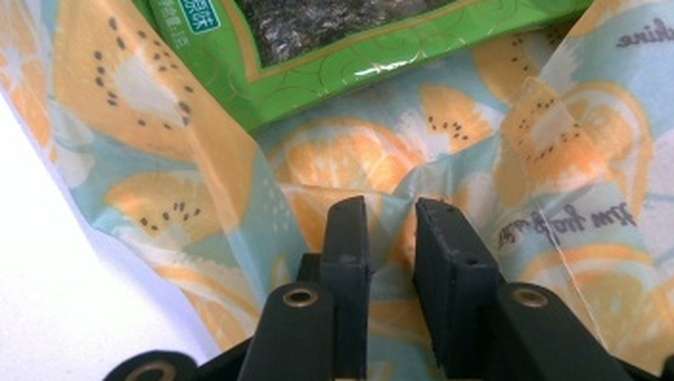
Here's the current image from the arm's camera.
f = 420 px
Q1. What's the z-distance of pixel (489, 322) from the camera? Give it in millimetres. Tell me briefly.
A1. Looks like 70mm.

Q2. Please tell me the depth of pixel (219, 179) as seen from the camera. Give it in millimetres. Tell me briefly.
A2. Close to 78mm.

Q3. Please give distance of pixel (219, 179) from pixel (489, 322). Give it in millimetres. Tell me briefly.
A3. Best guess: 55mm.

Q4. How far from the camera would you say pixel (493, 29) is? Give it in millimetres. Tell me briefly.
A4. Roughly 118mm from the viewpoint.

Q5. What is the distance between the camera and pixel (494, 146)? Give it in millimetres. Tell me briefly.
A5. Maybe 117mm.

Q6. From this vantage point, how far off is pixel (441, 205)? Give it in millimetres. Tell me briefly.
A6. It's 98mm away.

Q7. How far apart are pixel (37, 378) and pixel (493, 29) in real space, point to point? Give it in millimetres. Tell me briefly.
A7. Looks like 155mm.

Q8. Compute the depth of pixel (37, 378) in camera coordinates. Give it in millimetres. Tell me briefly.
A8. Roughly 110mm.

